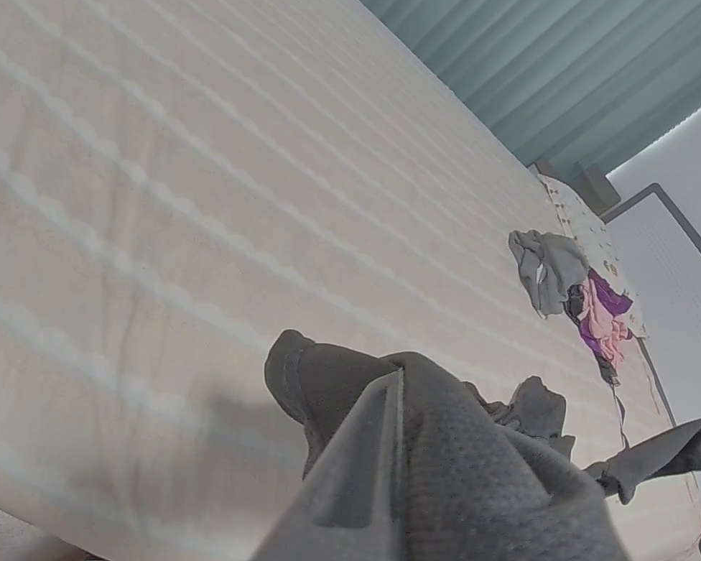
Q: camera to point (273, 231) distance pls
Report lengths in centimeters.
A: 37.0 cm
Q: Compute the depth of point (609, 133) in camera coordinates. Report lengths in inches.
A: 61.6 in
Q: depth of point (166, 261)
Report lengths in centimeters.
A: 28.3 cm
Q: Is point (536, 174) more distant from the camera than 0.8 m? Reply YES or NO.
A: YES
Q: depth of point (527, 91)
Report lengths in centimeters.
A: 150.1 cm
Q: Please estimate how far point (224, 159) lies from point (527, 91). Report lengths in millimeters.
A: 1689 mm
